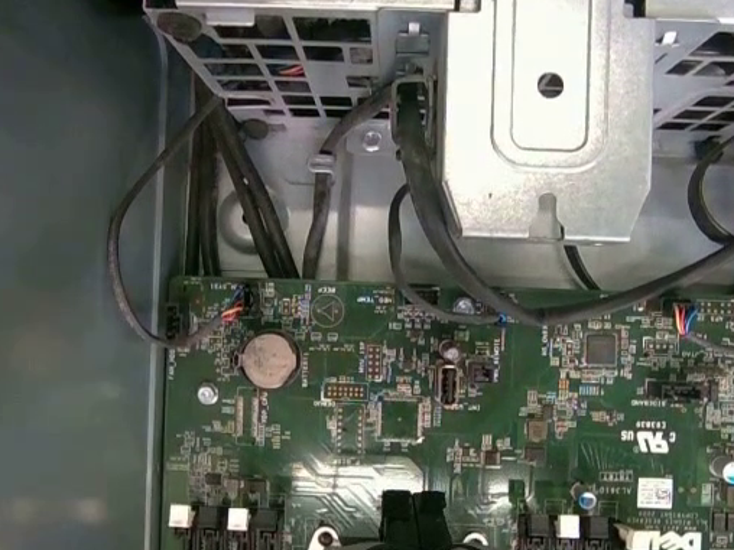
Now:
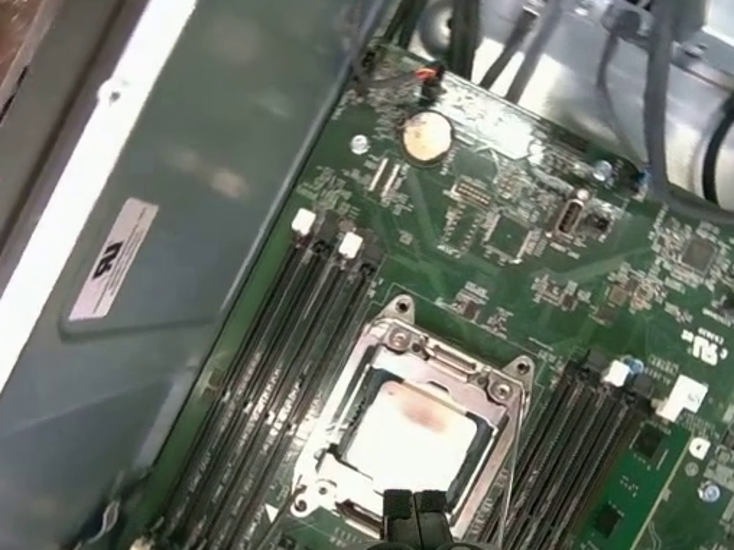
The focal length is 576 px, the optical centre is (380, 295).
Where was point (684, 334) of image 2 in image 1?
[623, 435]
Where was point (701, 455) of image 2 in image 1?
[697, 549]
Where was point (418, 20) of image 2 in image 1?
[216, 225]
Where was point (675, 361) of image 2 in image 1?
[627, 467]
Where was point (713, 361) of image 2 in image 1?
[664, 449]
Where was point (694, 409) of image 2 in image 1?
[668, 506]
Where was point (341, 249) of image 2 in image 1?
[230, 526]
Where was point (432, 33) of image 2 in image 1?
[234, 231]
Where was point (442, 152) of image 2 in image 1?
[292, 369]
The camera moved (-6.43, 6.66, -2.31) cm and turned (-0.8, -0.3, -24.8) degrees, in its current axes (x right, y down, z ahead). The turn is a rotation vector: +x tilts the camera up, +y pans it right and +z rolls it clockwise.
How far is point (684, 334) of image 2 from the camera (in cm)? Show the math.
Same point in image 1: (623, 435)
Lens distortion: small
With the camera's turn undone = (623, 435) rotated by (0.8, 0.3, 24.8) degrees = (546, 516)
Shift in y = 516 - 334 = 182 px
Pixels from centre = 516 - 295 = 221 px
Depth = (focal length × move down - pixels from centre × move ahead) / shift = (576 × 6.66 - 221 × (-2.31)) / 182 = (3836.16 - (-510.51)) / 182 = 4346.67 / 182 = 23.9 cm
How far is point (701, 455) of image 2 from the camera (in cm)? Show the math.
Same point in image 1: (697, 549)
Lens distortion: small
With the camera's turn undone = (697, 549) rotated by (0.8, 0.3, 24.8) degrees = (565, 650)
Shift in y = 650 - 455 = 195 px
Pixels from centre = 650 - 295 = 355 px
Depth = (focal length × move down - pixels from centre × move ahead) / shift = (576 × 6.66 - 355 × (-2.31)) / 195 = (3836.16 - (-820.05)) / 195 = 4656.21 / 195 = 23.9 cm
